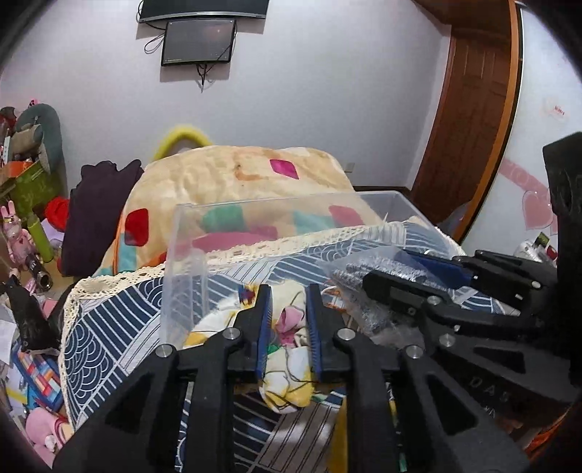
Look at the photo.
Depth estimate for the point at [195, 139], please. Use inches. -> 46.4 inches
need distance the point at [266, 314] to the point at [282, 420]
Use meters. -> 0.109 meters
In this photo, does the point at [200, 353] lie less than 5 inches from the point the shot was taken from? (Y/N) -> Y
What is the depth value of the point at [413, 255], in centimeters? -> 13.4 centimeters
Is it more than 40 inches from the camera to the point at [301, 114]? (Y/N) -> Y
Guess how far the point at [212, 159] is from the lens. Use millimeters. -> 599 millimeters
